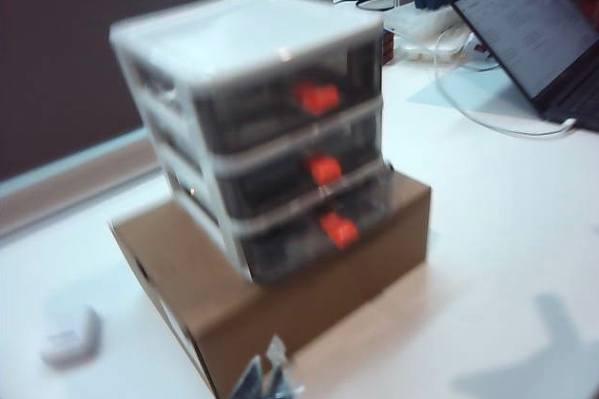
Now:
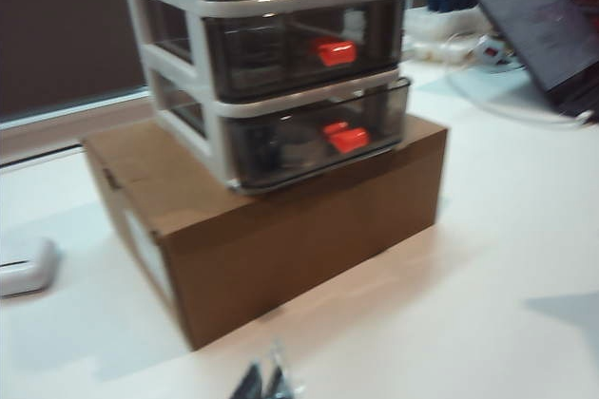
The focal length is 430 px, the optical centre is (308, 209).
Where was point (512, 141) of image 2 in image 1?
[498, 157]
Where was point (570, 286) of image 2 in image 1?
[546, 322]
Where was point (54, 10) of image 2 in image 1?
[56, 64]
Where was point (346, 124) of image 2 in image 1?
[339, 211]
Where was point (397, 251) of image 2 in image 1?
[394, 293]
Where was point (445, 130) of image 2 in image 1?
[429, 189]
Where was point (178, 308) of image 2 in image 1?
[211, 381]
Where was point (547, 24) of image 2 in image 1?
[531, 25]
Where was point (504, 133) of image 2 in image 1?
[491, 149]
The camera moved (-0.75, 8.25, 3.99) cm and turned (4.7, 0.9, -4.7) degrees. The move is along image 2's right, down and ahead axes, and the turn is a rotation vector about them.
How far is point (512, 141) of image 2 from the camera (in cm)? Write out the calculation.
In image 1: (498, 157)
Lens distortion: small
Corrected for the turn = (498, 157) rotated by (-4.7, -0.9, 4.7) degrees = (491, 208)
Parallax in y = 208 - 141 = 67 px
Pixels from centre = 208 - 209 = -1 px
Depth = (focal length * move down - pixels from centre * move ahead) / parallax = (430 * 8.25 - (-1) * 3.99) / 67 = (3547.5 - (-3.99)) / 67 = 3551.49 / 67 = 53.0 cm
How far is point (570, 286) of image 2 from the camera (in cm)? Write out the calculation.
In image 1: (546, 322)
Lens distortion: small
Corrected for the turn = (546, 322) rotated by (-4.7, -0.9, 4.7) degrees = (532, 379)
Parallax in y = 379 - 286 = 93 px
Pixels from centre = 379 - 209 = 170 px
Depth = (focal length * move down - pixels from centre * move ahead) / parallax = (430 * 8.25 - 170 * 3.99) / 93 = (3547.5 - 678.3) / 93 = 2869.2 / 93 = 30.9 cm
